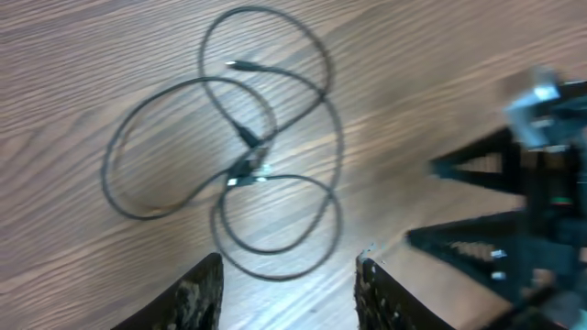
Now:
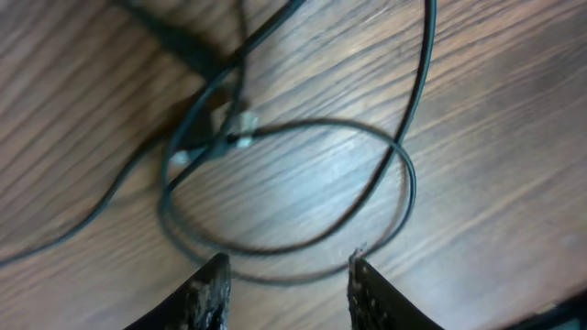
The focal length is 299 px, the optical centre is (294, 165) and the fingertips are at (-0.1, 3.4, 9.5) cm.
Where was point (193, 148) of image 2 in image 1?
[238, 178]
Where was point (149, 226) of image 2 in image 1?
[203, 221]
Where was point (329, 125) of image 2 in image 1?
[299, 178]
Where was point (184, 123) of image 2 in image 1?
[238, 166]
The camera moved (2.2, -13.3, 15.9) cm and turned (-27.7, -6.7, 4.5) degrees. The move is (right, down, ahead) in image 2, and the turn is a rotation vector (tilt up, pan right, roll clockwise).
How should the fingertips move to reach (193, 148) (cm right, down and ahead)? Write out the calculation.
Same point in image 1: (238, 178)
Lens distortion: small
Corrected for the turn = (238, 178) rotated by (27.7, 6.7, -4.5) degrees = (266, 29)
Shift in y = 29 - 148 = -119 px
Pixels from centre = 29 - 165 = -136 px
Depth = (focal length * move down - pixels from centre * move ahead) / shift = (299 * (-13.3) - (-136) * 15.9) / (-119) = (-3976.7 - (-2162.4)) / (-119) = -1814.3 / (-119) = 15.2 cm
Right of the camera = (x - centre x) * depth / focal length = (193 - 294) * 15.2 / 299 = -5.1 cm
Down from the camera = (y - centre y) * depth / focal length = (148 - 165) * 15.2 / 299 = -0.9 cm
From the fingertips = (right, down, depth) - fingertips = (-5.1, -0.9, 15.2) - (-0.1, 3.4, 9.5) = (-5.0, -4.3, 5.7) cm
Between the fingers? no
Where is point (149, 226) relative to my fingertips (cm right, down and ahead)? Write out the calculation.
Same point in image 1: (203, 221)
Lens distortion: small
Corrected for the turn = (203, 221) rotated by (27.7, 6.7, -4.5) degrees = (238, 79)
Shift in y = 79 - 226 = -147 px
Pixels from centre = 79 - 165 = -86 px
Depth = (focal length * move down - pixels from centre * move ahead) / shift = (299 * (-13.3) - (-86) * 15.9) / (-147) = (-3976.7 - (-1367.4)) / (-147) = -2609.3 / (-147) = 17.8 cm
Right of the camera = (x - centre x) * depth / focal length = (149 - 294) * 17.8 / 299 = -8.6 cm
Down from the camera = (y - centre y) * depth / focal length = (226 - 165) * 17.8 / 299 = 3.6 cm
From the fingertips = (right, down, depth) - fingertips = (-8.6, 3.6, 17.8) - (-0.1, 3.4, 9.5) = (-8.5, 0.2, 8.3) cm
Between the fingers? no
